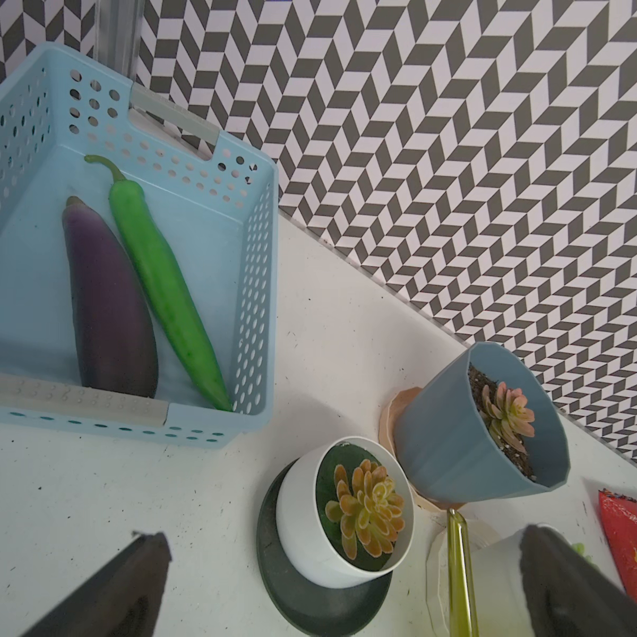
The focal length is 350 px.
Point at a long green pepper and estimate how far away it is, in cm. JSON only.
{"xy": [155, 261], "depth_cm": 33.1}
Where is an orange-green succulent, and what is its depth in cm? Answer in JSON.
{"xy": [367, 507], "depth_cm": 26.6}
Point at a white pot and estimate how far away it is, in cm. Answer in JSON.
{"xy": [313, 558], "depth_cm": 25.1}
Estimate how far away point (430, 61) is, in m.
0.375
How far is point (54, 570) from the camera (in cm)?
22.2
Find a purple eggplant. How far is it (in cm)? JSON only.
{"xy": [115, 346], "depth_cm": 26.8}
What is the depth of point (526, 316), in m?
0.554
